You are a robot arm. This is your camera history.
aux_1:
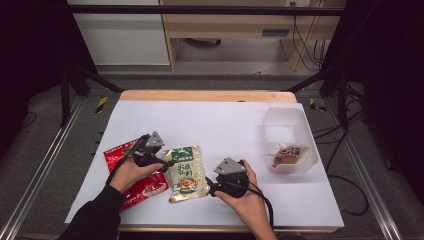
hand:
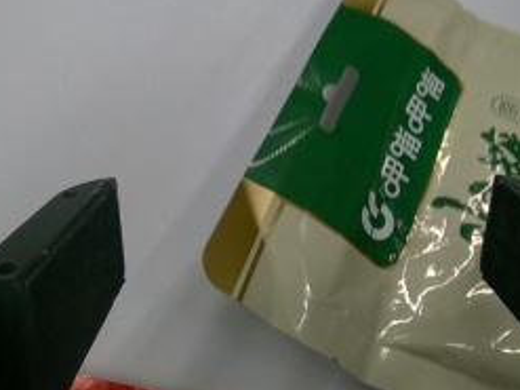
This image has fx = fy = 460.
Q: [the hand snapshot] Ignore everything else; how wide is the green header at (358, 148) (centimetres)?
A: 4.9cm
